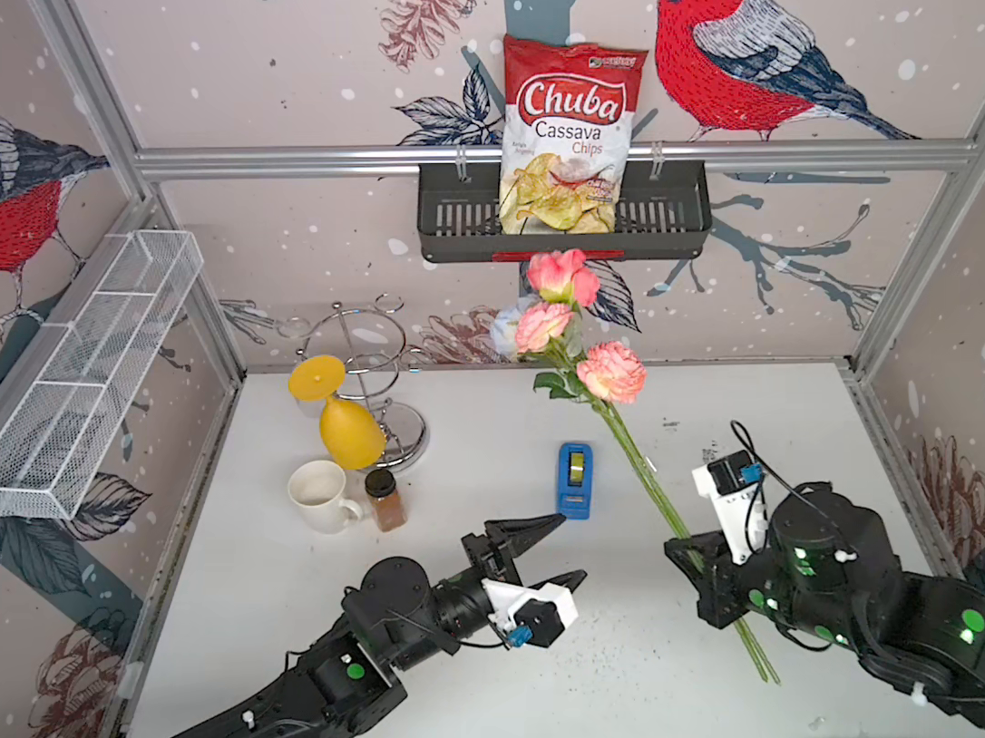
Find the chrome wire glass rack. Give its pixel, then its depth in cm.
(367, 335), 122.5 cm
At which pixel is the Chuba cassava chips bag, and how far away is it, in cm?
(565, 148), 86.3 cm
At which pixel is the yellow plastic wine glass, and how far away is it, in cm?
(350, 435), 92.1 cm
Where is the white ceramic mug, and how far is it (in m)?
(317, 488), 0.991 m
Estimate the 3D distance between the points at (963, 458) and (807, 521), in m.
0.699
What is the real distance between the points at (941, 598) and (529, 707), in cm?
53.1
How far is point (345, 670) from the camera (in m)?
0.576
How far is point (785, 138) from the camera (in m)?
0.956
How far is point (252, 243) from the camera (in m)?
1.078
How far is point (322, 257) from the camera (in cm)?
110.4
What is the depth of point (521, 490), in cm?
105.6
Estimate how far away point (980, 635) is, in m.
0.447
